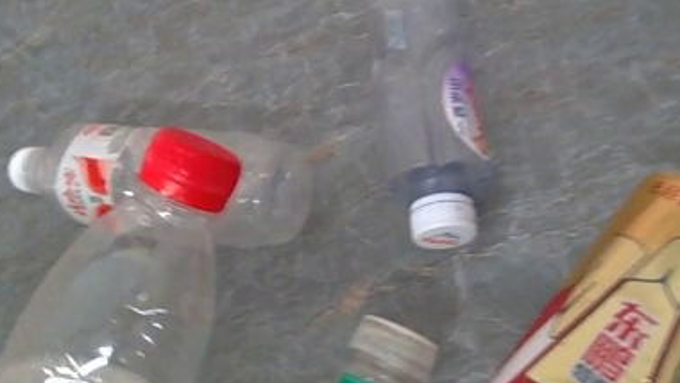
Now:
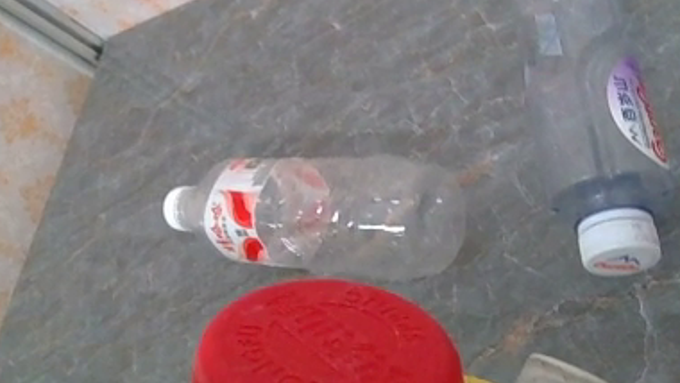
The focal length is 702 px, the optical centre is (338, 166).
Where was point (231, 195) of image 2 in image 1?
[86, 162]
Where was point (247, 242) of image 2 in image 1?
[101, 208]
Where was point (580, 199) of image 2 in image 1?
[414, 182]
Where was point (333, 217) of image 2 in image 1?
hidden
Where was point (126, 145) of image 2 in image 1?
out of view
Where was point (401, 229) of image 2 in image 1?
[254, 202]
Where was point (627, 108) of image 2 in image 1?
[458, 105]
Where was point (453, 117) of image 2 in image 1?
[305, 97]
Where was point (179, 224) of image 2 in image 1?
[26, 185]
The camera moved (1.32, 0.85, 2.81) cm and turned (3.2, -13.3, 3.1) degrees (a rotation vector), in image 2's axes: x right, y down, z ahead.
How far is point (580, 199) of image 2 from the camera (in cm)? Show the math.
Same point in image 1: (414, 182)
Lens distortion: small
With the camera's turn undone = (414, 182) rotated by (-3.2, 13.3, -3.1) degrees = (589, 214)
Parallax in y = 214 - 199 = 15 px
Pixels from centre = 214 - 166 = 48 px
Depth = (focal length * move down - pixels from centre * move ahead) / parallax = (702 * 0.85 - 48 * 2.81) / 15 = (596.7 - 134.88) / 15 = 461.82 / 15 = 30.8 cm
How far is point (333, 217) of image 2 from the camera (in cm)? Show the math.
Same point in image 1: hidden, so can't triangulate
Estimated depth ~ 37.3 cm
